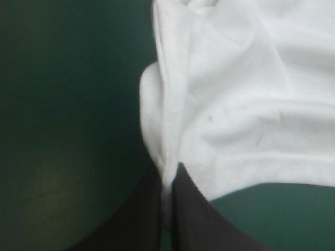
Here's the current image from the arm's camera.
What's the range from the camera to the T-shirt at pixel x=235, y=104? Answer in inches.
8
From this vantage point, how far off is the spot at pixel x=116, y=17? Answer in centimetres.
21
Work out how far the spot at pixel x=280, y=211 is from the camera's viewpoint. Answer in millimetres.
205
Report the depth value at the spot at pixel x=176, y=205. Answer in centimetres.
8
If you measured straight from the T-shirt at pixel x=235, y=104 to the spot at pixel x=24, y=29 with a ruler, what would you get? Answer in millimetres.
181
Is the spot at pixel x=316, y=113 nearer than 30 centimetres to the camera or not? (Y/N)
Y.
